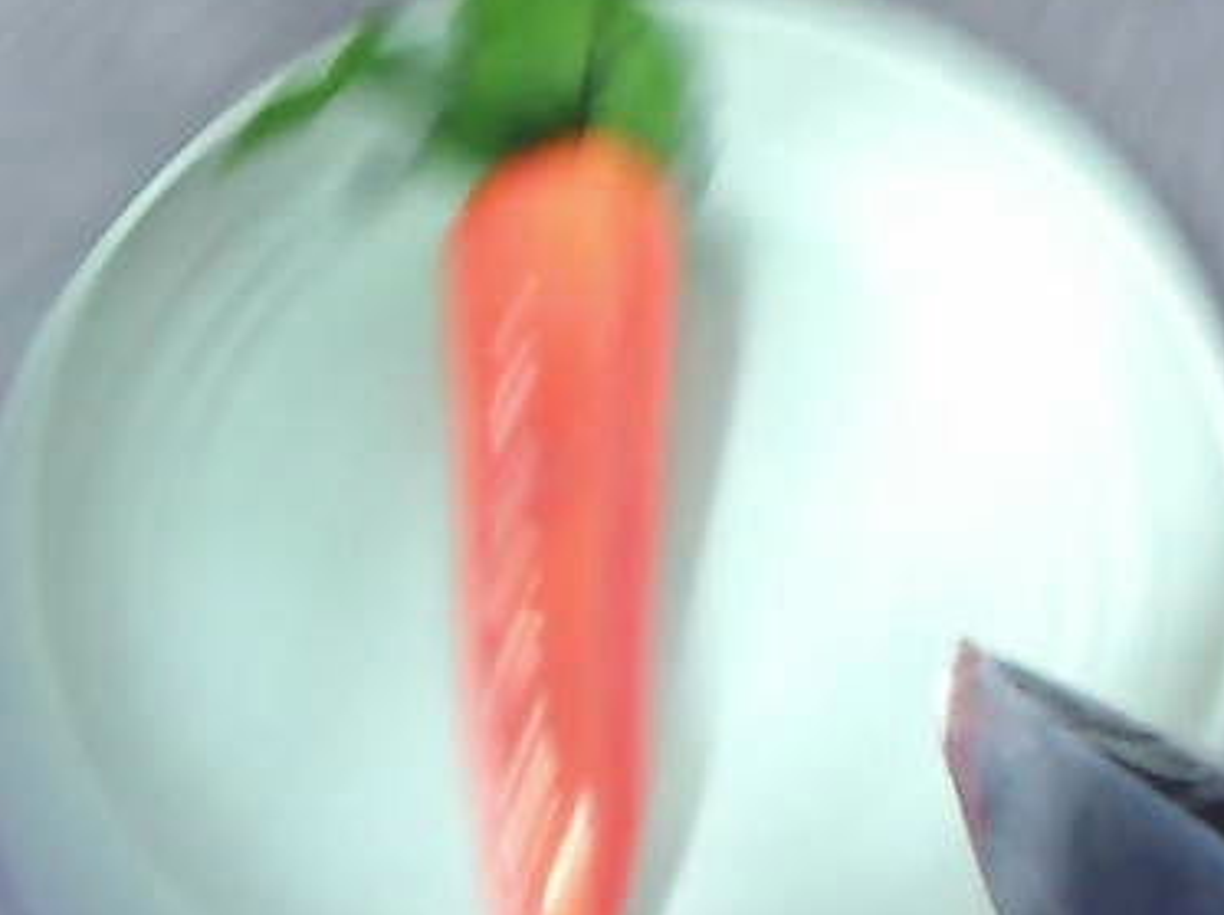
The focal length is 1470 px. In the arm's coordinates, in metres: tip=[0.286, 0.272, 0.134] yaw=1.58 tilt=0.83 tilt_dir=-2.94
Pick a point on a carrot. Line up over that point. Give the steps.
Carrot: at (559, 86)
Where the gripper would land: (578, 859)
Offset right in the picture ≈ 0.005 m
Offset up in the picture ≈ 0.117 m
Picture right, in the arm's axes = (cos(yaw), sin(yaw)) = (cos(1.58), sin(1.58)) = (-0.009, 1.000)
Picture up, in the arm's axes = (-sin(yaw), cos(yaw)) = (-1.000, -0.009)
Move = offset right · picture right + offset up · picture up = 0.005 · (-0.009, 1.000) + 0.117 · (-1.000, -0.009) = (-0.117, 0.004) m
New position = tip + move = (0.286, 0.272) + (-0.117, 0.004) = (0.169, 0.276) m
Length of the move = √((-0.117)² + 0.004²) = 0.117 m
Lined up before the move (within 0.02 m)? 0.117 ≥ 0.02, so no
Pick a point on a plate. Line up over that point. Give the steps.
Plate: at (959, 408)
Where the gripper would land: (578, 859)
Offset right in the picture ≈ 0.066 m
Offset up in the picture ≈ 0.068 m
Picture right, in the arm's axes = (cos(yaw), sin(yaw)) = (cos(1.58), sin(1.58)) = (-0.009, 1.000)
Picture up, in the arm's axes = (-sin(yaw), cos(yaw)) = (-1.000, -0.009)
Move = offset right · picture right + offset up · picture up = 0.066 · (-0.009, 1.000) + 0.068 · (-1.000, -0.009) = (-0.069, 0.065) m
New position = tip + move = (0.286, 0.272) + (-0.069, 0.065) = (0.217, 0.337) m
Length of the move = √((-0.069)² + 0.065²) = 0.095 m
Lined up before the move (within 0.02 m)? 0.095 ≥ 0.02, so no
